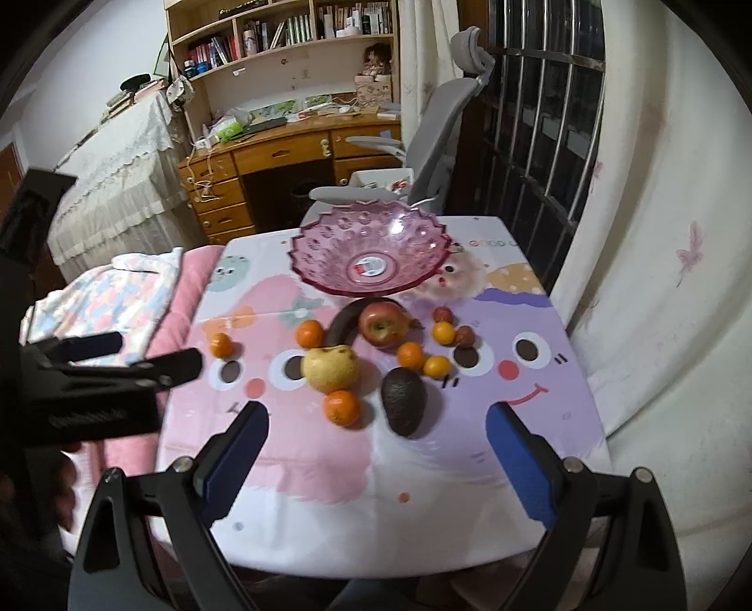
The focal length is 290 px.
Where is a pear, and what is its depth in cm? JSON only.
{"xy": [330, 370], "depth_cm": 33.9}
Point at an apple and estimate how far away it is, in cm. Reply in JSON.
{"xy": [382, 321], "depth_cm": 38.2}
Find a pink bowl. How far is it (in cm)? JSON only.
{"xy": [377, 249], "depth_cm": 55.8}
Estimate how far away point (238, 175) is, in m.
1.202
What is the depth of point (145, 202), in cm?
108.4
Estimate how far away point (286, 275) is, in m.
0.533
